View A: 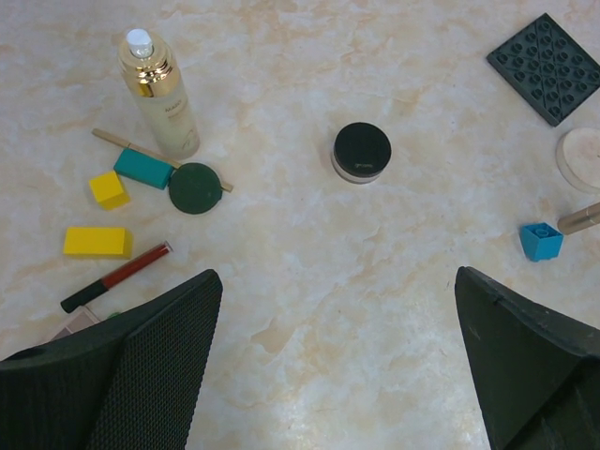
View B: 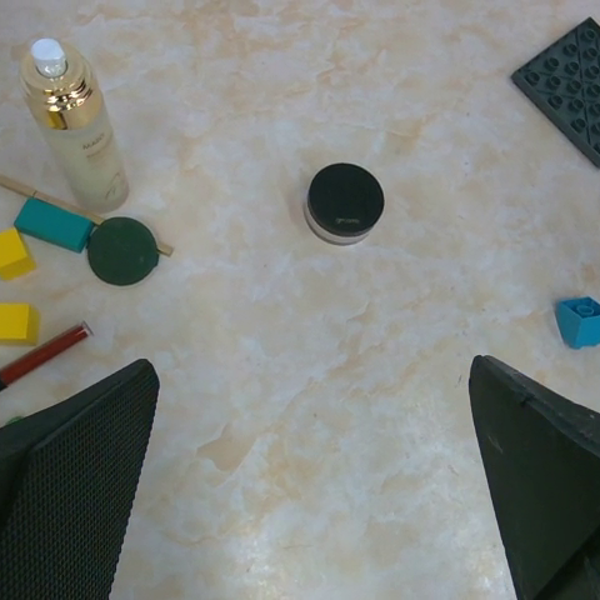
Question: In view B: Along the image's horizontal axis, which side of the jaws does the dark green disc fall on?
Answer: left

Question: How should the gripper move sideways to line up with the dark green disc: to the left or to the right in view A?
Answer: left

